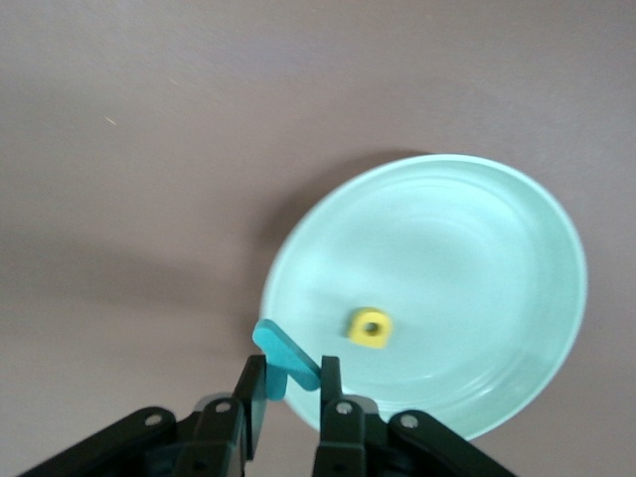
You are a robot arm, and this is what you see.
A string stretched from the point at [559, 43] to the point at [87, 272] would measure 30.5cm.
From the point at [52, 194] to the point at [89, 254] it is 3.9cm.
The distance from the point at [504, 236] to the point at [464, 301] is 5.0cm.
